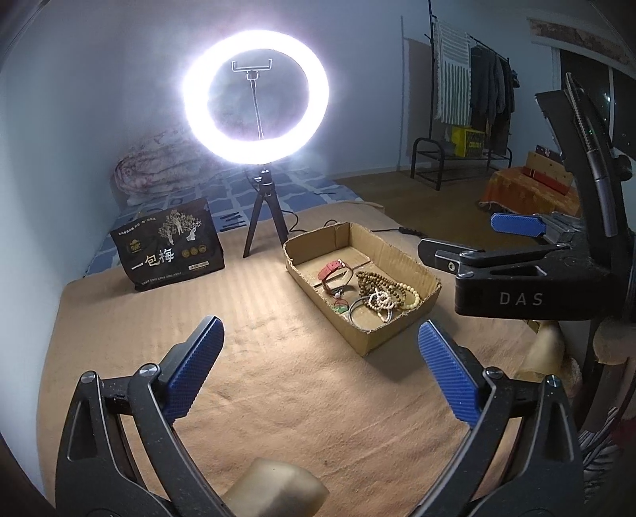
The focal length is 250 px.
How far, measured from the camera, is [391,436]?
8.86 inches

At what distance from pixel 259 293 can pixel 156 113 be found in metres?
1.422

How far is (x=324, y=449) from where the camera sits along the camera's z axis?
0.218 meters

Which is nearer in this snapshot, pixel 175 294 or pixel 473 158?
pixel 175 294

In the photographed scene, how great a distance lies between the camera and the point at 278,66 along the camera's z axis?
0.341 m

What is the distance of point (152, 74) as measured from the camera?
92.9cm

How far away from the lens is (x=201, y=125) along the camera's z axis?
0.356m

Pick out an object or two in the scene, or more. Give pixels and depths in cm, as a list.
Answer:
- box [396, 255]: 44.2 cm
- watch [332, 269]: 40.7 cm

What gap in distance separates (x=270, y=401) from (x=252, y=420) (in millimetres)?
37

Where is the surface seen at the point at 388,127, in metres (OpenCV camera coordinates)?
(0.619, -1.104, 1.931)

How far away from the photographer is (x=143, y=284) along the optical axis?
1.473 ft

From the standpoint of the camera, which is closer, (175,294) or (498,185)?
(175,294)

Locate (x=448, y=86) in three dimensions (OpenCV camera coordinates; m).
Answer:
(1.056, -1.330, 1.450)

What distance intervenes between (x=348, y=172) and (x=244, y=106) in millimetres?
1753

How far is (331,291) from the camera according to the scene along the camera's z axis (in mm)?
433

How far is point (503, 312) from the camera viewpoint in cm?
7.9

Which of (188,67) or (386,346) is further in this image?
(188,67)

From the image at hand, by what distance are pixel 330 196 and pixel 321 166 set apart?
1172 mm
